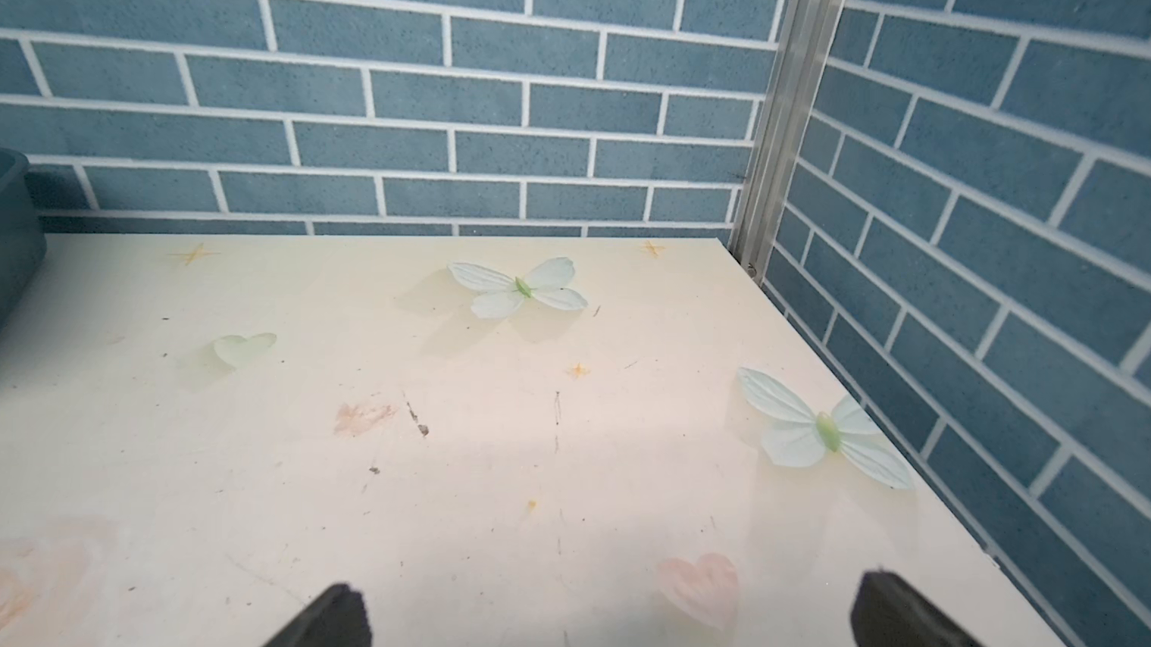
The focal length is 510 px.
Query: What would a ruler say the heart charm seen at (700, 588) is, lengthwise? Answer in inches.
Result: Looks like 1.4 in.
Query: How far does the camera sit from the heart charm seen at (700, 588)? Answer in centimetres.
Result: I'd say 22.7 cm.
